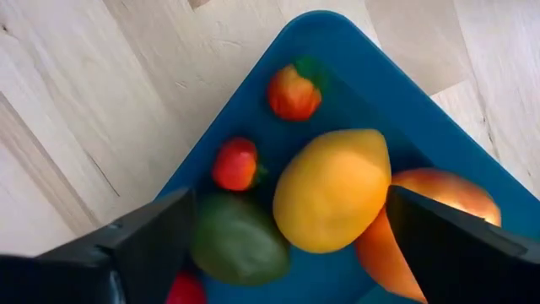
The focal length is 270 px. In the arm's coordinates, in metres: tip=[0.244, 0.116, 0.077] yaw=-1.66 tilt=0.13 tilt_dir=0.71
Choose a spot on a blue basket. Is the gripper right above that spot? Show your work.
Blue basket: pixel (374, 98)
Where the gripper would land: (294, 169)
Offset right in the picture ≈ 0.047 m
Offset up in the picture ≈ 0.035 m
Picture right, in the arm's axes = (cos(yaw), sin(yaw)) = (cos(-1.66), sin(-1.66)) = (-0.089, -0.996)
Picture up, in the arm's axes = (-sin(yaw), cos(yaw)) = (0.996, -0.089)
Move = offset right × picture right + offset up × picture up = 0.047 × (-0.089, -0.996) + 0.035 × (0.996, -0.089) = (0.031, -0.050) m
Target = tip + move = (0.244, 0.116) + (0.031, -0.050) = (0.275, 0.066) m
Distance to move = √(0.031² + (-0.050)²) = 0.059 m
Lined up (within 0.02 m)? 0.059 ≥ 0.02, so no
